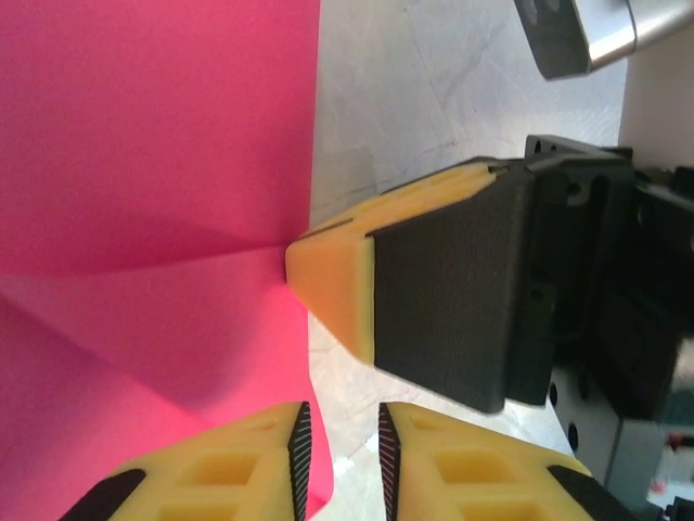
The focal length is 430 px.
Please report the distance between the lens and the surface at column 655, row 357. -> approx. 7.8cm
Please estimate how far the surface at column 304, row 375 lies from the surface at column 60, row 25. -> approx. 11.4cm
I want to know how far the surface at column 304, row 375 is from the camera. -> approx. 14.5cm
